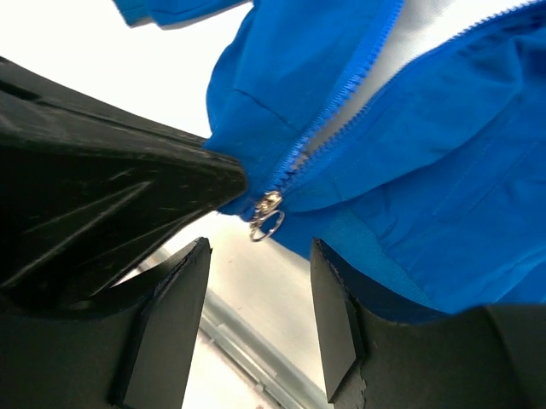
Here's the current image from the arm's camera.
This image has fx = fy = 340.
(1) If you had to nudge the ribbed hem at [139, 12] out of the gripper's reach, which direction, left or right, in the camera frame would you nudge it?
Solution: Left
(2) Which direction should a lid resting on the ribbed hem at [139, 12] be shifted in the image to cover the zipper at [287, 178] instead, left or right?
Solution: Right
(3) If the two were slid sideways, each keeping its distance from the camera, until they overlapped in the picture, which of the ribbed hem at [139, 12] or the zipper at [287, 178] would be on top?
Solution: The zipper
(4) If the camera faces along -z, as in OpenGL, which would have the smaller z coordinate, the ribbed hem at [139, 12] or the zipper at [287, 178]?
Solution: The ribbed hem
